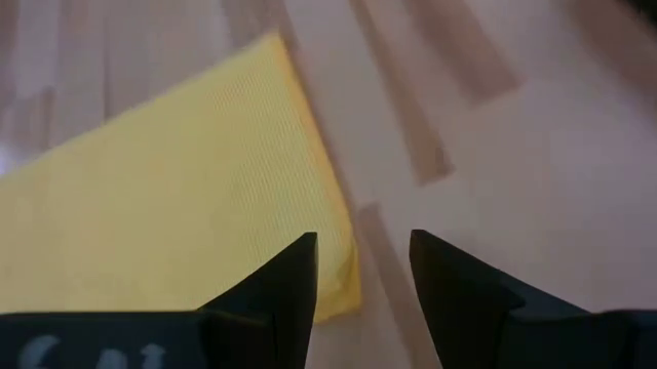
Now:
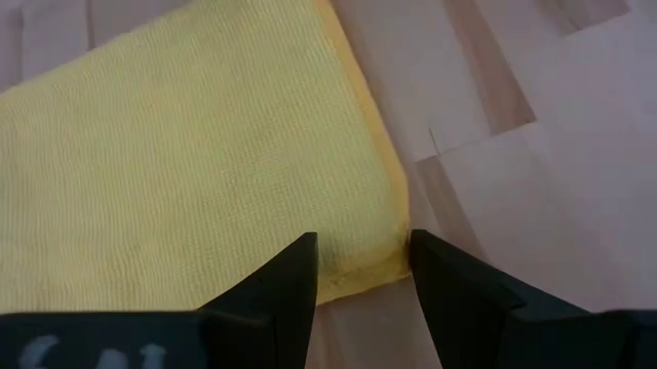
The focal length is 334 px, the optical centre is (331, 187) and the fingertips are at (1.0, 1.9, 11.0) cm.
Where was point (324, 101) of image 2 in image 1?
[288, 156]
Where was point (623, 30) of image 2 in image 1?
[518, 101]
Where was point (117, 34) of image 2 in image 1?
[127, 108]
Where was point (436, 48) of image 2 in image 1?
[377, 116]
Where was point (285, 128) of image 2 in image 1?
[259, 179]
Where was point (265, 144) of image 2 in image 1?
[244, 194]
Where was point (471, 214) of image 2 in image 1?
[401, 254]
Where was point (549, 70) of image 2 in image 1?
[465, 132]
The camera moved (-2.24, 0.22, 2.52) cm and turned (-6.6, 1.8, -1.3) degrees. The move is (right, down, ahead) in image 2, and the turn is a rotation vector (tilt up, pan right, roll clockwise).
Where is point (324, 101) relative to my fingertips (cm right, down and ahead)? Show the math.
Match in image 1: (288, 156)
Lens distortion: small
Without the rotation = (288, 156) rotated by (6.6, -1.8, 1.3) degrees = (278, 115)
Shift in x = 278 - 324 = -46 px
Pixels from centre = 278 - 331 = -53 px
Depth = (focal length * move right - pixels from centre * move ahead) / shift = (334 * (-2.24) - (-53) * 2.52) / (-46) = (-748.16 - (-133.56)) / (-46) = -614.6 / (-46) = 13.4 cm
Right of the camera = (x - centre x) * depth / focal length = (324 - 331) * 13.4 / 334 = -0.3 cm
Down from the camera = (y - centre y) * depth / focal length = (101 - 187) * 13.4 / 334 = -3.5 cm
From the fingertips = (right, down, depth) - fingertips = (-0.3, -3.5, 13.4) - (1.0, 1.9, 11.0) = (-1.3, -5.4, 2.4) cm
Is that point where the fingertips would close? no
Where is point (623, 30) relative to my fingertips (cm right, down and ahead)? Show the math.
Match in image 1: (518, 101)
Lens distortion: small
Without the rotation = (518, 101) rotated by (6.6, -1.8, 1.3) degrees = (513, 65)
Shift in x = 513 - 623 = -110 px
Pixels from centre = 513 - 331 = 182 px
Depth = (focal length * move right - pixels from centre * move ahead) / shift = (334 * (-2.24) - 182 * 2.52) / (-110) = (-748.16 - 458.64) / (-110) = -1206.8 / (-110) = 11.0 cm
Right of the camera ≈ 9.8 cm
Down from the camera ≈ -5.3 cm
From the fingertips = (right, down, depth) - fingertips = (9.8, -5.3, 11.0) - (1.0, 1.9, 11.0) = (8.8, -7.2, 0.0) cm
Is that point where the fingertips would close? no
